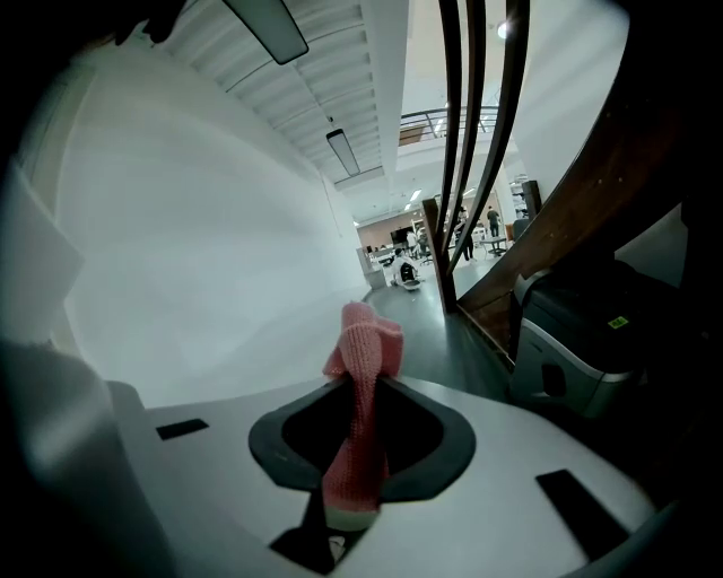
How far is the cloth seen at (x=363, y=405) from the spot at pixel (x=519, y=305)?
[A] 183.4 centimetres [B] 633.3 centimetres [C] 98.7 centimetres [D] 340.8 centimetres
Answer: [C] 98.7 centimetres
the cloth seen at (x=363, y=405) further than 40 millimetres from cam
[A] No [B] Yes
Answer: [B] Yes
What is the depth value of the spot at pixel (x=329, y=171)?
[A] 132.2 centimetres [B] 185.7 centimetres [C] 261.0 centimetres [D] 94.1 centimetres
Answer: [C] 261.0 centimetres
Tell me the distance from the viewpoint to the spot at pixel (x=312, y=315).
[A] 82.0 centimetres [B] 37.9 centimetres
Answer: [A] 82.0 centimetres
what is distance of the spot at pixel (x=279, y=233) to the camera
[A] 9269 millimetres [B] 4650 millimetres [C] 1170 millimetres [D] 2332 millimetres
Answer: [C] 1170 millimetres
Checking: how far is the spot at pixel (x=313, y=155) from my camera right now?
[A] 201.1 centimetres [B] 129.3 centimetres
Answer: [A] 201.1 centimetres
